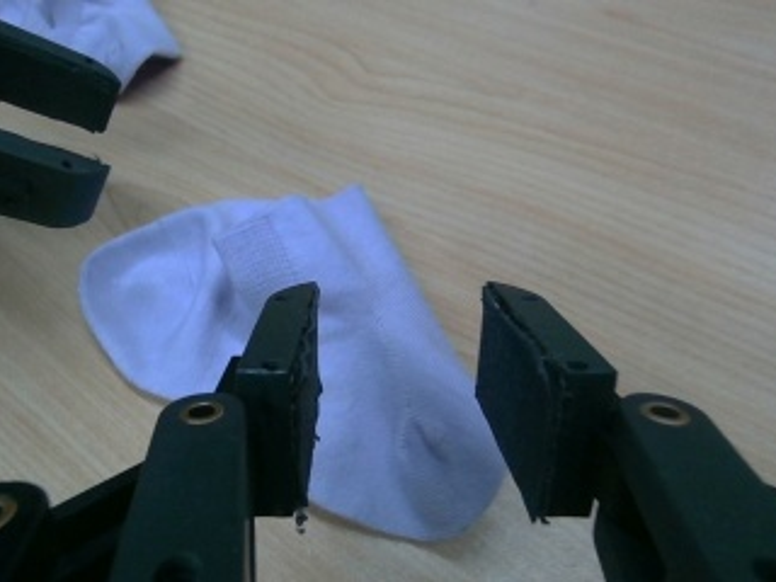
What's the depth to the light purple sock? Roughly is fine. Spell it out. One hundred twenty-four millimetres
